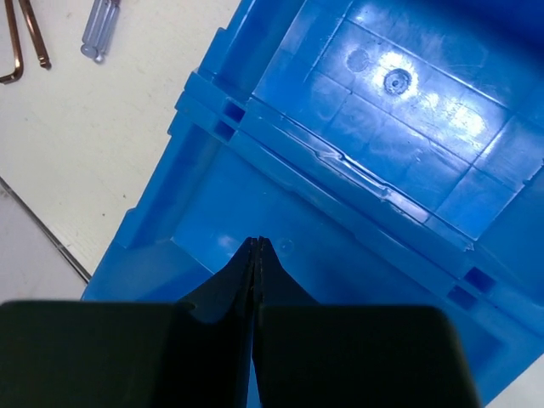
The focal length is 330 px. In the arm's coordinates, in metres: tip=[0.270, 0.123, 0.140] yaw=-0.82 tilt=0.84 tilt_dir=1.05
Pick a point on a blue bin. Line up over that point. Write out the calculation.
Blue bin: pixel (363, 133)
Going straight down, the gripper lands at: (314, 216)
Offset right in the picture: about 0.037 m
Offset up in the picture: about 0.064 m
Picture right, in the arm's axes = (cos(yaw), sin(yaw)) = (cos(-0.82), sin(-0.82)) = (0.682, -0.731)
Picture up, in the arm's axes = (-sin(yaw), cos(yaw)) = (0.731, 0.682)
Move = offset right * picture right + offset up * picture up = 0.037 * (0.682, -0.731) + 0.064 * (0.731, 0.682) = (0.072, 0.017) m
New position = tip + move = (0.270, 0.123) + (0.072, 0.017) = (0.342, 0.140) m
Length of the move = sqrt(0.072^2 + 0.017^2) = 0.074 m
Lined up before the move (within 0.02 m)? 0.074 >= 0.02, so no
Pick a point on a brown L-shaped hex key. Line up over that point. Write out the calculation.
Brown L-shaped hex key: pixel (29, 14)
Going straight down, the gripper lands at: (314, 216)
Offset right in the picture: about -0.297 m
Offset up in the picture: about 0.196 m
Picture right, in the arm's axes = (cos(yaw), sin(yaw)) = (cos(-0.82), sin(-0.82)) = (0.682, -0.731)
Picture up, in the arm's axes = (-sin(yaw), cos(yaw)) = (0.731, 0.682)
Move = offset right * picture right + offset up * picture up = -0.297 * (0.682, -0.731) + 0.196 * (0.731, 0.682) = (-0.059, 0.351) m
New position = tip + move = (0.270, 0.123) + (-0.059, 0.351) = (0.211, 0.474) m
Length of the move = sqrt((-0.059)^2 + 0.351^2) = 0.356 m
Lined up before the move (within 0.02 m)? 0.356 >= 0.02, so no
